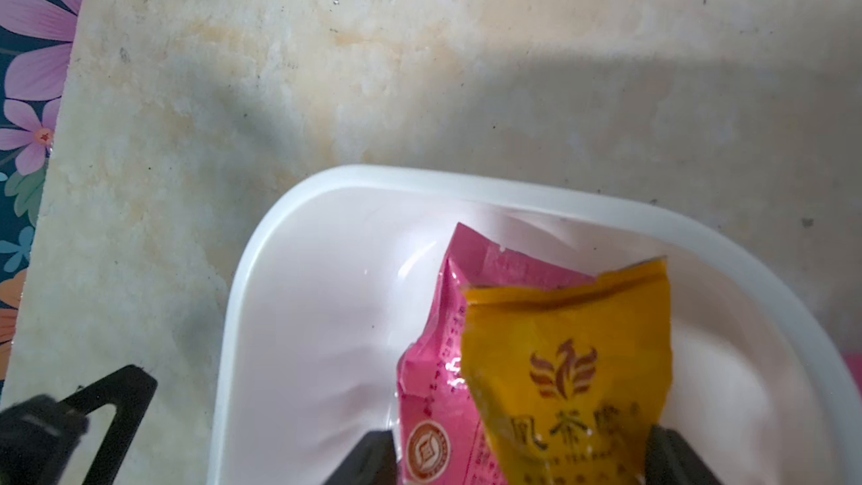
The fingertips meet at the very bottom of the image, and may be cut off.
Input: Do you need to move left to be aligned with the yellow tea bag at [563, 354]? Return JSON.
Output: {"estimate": false}
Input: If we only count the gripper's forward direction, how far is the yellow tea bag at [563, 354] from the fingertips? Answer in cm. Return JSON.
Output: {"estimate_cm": 1.1}
